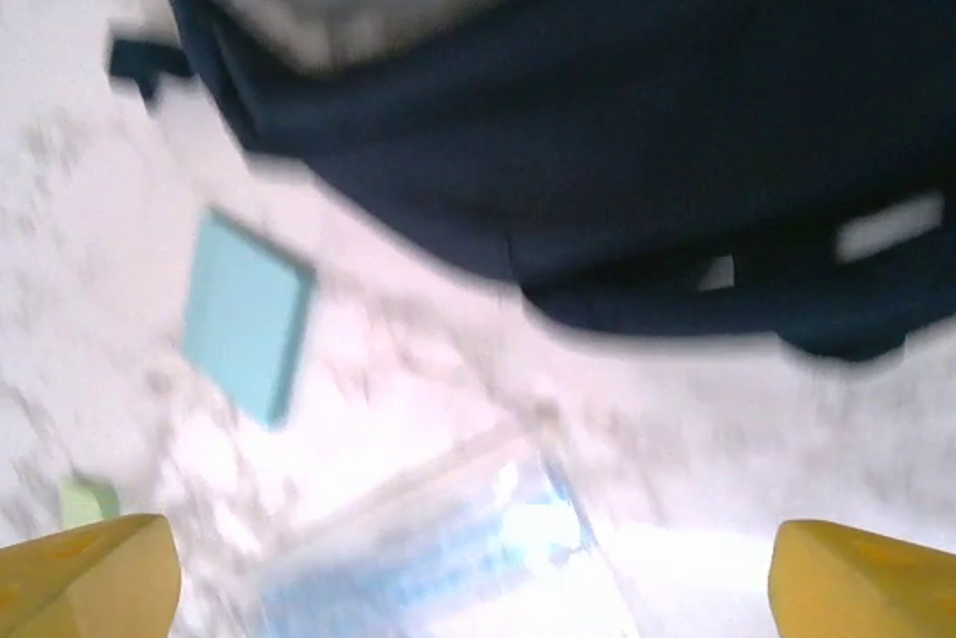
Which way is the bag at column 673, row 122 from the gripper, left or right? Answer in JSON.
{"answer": "right"}
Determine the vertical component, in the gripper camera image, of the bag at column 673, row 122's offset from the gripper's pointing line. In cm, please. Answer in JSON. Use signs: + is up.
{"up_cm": 4.2}
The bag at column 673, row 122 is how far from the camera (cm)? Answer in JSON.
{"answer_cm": 13.6}
